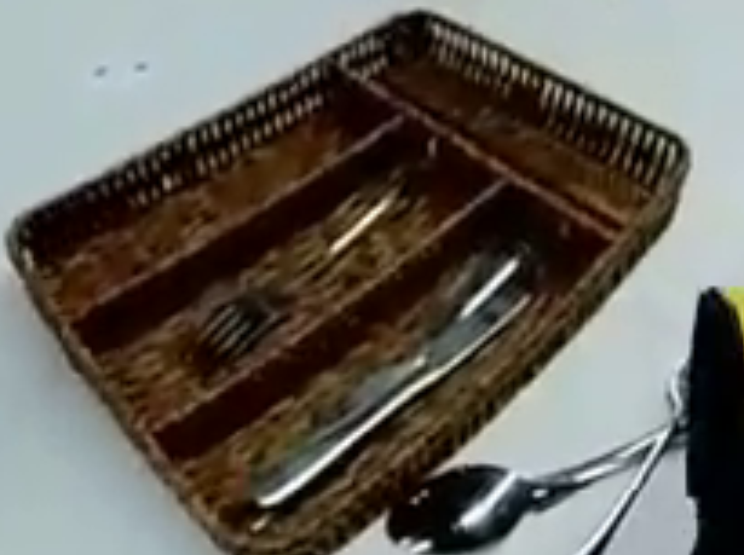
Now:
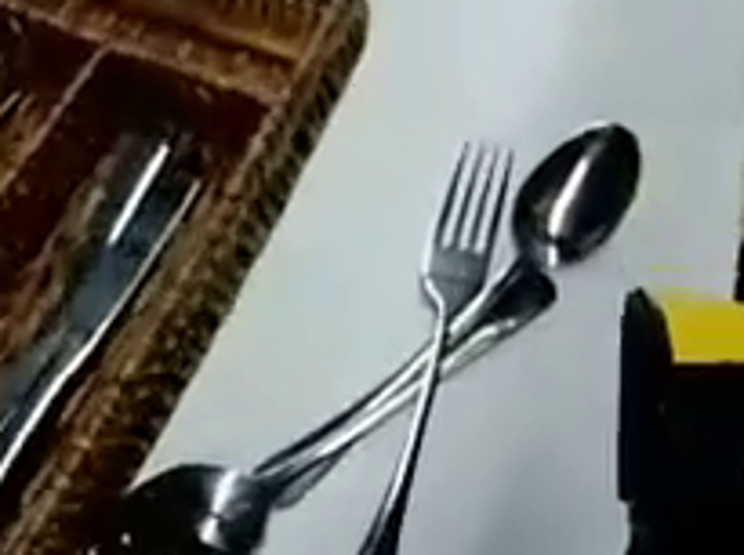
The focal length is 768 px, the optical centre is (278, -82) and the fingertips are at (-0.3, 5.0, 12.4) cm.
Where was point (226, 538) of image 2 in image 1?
[490, 521]
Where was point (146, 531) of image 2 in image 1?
[431, 505]
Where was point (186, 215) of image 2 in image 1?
[529, 304]
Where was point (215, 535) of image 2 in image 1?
[481, 517]
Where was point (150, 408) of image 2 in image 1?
[468, 423]
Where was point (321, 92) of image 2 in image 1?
[636, 249]
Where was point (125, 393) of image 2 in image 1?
[453, 410]
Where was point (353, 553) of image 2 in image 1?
[569, 554]
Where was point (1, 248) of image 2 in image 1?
[387, 296]
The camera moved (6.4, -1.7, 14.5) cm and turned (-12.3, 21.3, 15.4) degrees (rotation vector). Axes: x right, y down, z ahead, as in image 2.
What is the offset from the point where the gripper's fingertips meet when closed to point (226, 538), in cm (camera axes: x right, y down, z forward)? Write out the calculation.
Match in image 1: (490, 521)
Lens distortion: large, but it mostly cancels out here
With the camera's turn undone = (490, 521) rotated by (12.3, -21.3, -15.4) degrees = (300, 239)
Disparity in y = 239 - 538 = -299 px
Pixels from centre = 239 - (-82) = 321 px
Depth = (focal length * move down - pixels from centre * move ahead) / disparity = (768 * (-1.7) - 321 * 14.5) / (-299) = (-1305.6 - 4654.5) / (-299) = -5960.1 / (-299) = 19.9 cm
Right of the camera: about -1.8 cm
Down from the camera: about 21.3 cm
Offset = (right, down, depth) - fingertips = (-1.8, 21.3, 19.9) - (-0.3, 5.0, 12.4) = (-1.5, 16.3, 7.5) cm
Between the fingers? no
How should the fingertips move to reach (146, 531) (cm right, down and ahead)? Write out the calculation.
Match in image 1: (431, 505)
Lens distortion: too large to triangulate
Depth by eye: about 19.5 cm
Right of the camera: about -4.4 cm
Down from the camera: about 20.7 cm
Offset = (right, down, depth) - fingertips = (-4.4, 20.7, 19.5) - (-0.3, 5.0, 12.4) = (-4.1, 15.7, 7.1) cm
Between the fingers? no
